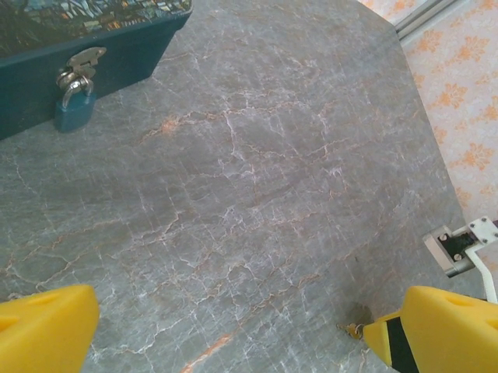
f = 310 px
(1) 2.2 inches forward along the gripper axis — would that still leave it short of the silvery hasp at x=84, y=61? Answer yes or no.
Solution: yes
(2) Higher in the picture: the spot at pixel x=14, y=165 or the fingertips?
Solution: the spot at pixel x=14, y=165
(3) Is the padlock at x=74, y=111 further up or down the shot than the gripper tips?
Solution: up
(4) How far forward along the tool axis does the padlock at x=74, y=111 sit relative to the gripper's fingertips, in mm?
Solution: 116 millimeters
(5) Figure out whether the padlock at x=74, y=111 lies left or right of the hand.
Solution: left
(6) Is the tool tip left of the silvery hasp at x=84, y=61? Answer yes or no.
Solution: no
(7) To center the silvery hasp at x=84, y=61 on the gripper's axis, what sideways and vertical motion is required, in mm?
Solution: left 86 millimeters, up 63 millimeters
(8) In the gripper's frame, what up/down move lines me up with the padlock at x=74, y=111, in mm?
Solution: up 33 millimeters
